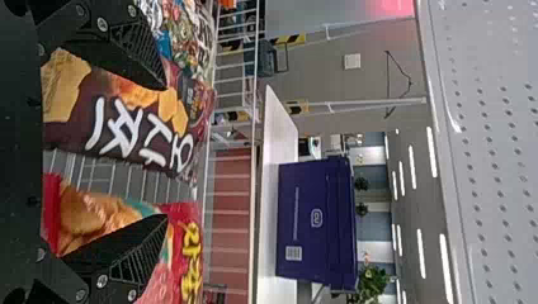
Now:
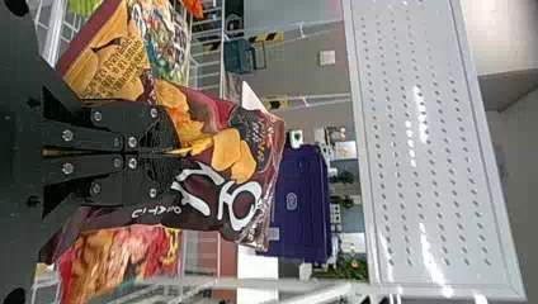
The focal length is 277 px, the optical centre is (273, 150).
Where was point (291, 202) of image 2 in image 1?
[316, 218]
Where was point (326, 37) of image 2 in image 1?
[352, 40]
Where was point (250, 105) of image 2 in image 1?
[273, 110]
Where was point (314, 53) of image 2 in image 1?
[338, 57]
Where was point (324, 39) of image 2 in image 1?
[350, 42]
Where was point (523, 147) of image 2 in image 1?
out of view
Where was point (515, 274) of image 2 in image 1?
out of view
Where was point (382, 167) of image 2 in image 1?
[477, 210]
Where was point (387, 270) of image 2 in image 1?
out of view
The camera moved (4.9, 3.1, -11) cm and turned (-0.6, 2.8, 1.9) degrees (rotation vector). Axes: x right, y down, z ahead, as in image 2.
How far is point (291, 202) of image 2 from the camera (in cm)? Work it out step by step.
Same point in image 1: (316, 218)
Lens distortion: small
Corrected for the turn = (316, 218) rotated by (0.6, -2.8, -1.9) degrees = (304, 213)
Shift in x = 304 - 291 = 13 px
Pixels from centre = 304 - 273 = 31 px
Depth = (focal length * move right - pixels from centre * move ahead) / shift = (277 * 4.9 - 31 * (-11)) / 13 = (1357.3 - (-341)) / 13 = 1698.3 / 13 = 130.6 cm
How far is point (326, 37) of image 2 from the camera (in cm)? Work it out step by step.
Same point in image 1: (352, 40)
Lens distortion: small
Corrected for the turn = (352, 40) rotated by (0.6, -2.8, -1.9) degrees = (334, 36)
Shift in x = 334 - 326 = 8 px, too small to triangulate
Estimated depth ≈ 237.5 cm
